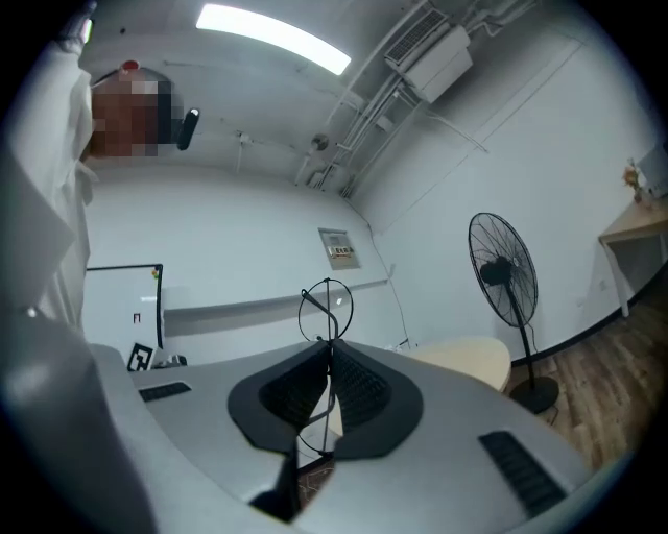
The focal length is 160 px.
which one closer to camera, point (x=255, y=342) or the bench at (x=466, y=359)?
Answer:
the bench at (x=466, y=359)
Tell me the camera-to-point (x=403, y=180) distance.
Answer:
about 6.2 feet
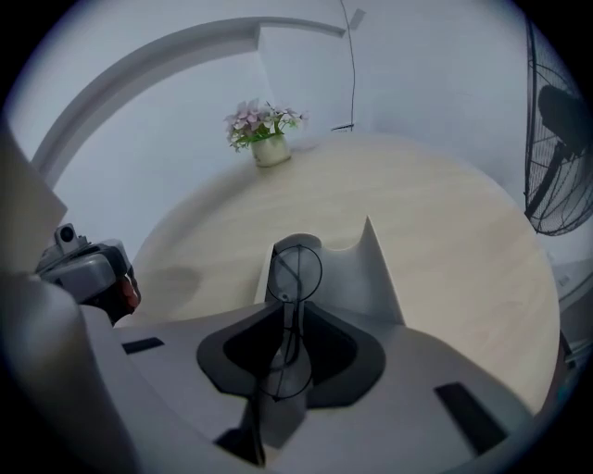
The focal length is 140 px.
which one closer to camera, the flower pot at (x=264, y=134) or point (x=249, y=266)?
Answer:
point (x=249, y=266)
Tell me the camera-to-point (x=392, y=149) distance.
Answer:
about 1.0 feet
